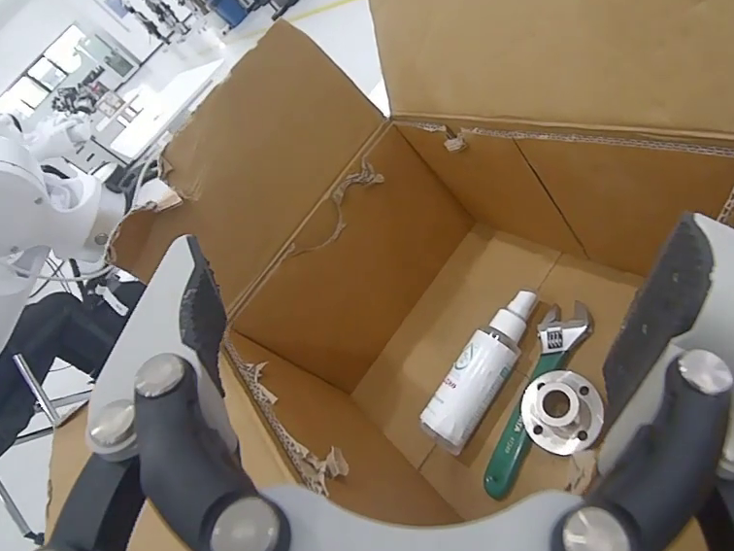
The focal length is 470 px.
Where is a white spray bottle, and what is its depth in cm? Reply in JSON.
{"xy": [481, 371], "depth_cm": 34.9}
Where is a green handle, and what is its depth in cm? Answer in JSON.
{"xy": [511, 450], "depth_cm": 31.9}
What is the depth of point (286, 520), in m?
0.06
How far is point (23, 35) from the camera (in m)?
5.13
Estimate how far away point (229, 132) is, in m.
0.35
